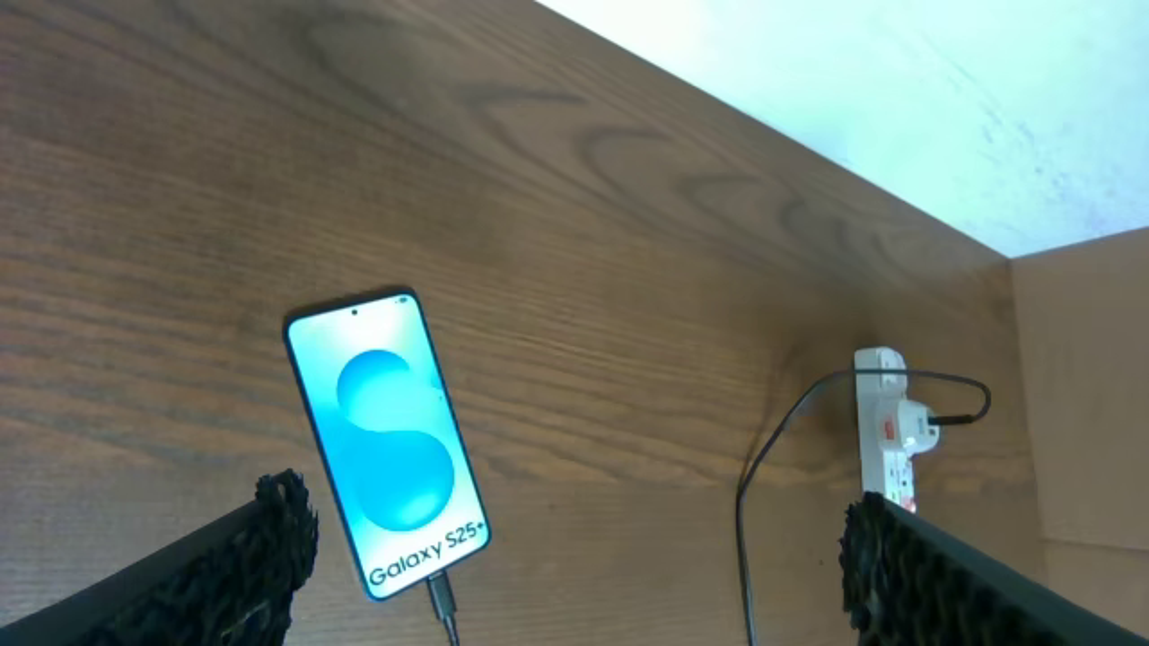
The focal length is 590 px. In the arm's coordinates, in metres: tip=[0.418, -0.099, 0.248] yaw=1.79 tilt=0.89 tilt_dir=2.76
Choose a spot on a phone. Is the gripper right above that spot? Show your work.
Phone: pixel (356, 340)
Spot straight below the gripper: (291, 484)
Gap right in the picture ≈ 0.022 m
Gap up in the picture ≈ 0.076 m
Picture right, in the arm's axes = (cos(yaw), sin(yaw)) = (cos(1.79), sin(1.79)) = (-0.217, 0.976)
Picture up, in the arm's axes = (-sin(yaw), cos(yaw)) = (-0.976, -0.217)
Move = gap right × picture right + gap up × picture up = 0.022 × (-0.217, 0.976) + 0.076 × (-0.976, -0.217) = (-0.079, 0.005) m
New position = tip + move = (0.418, -0.099) + (-0.079, 0.005) = (0.339, -0.094) m
Distance to move = √((-0.079)² + 0.005²) = 0.079 m
Lined up (within 0.02 m)? 0.079 ≥ 0.02, so no
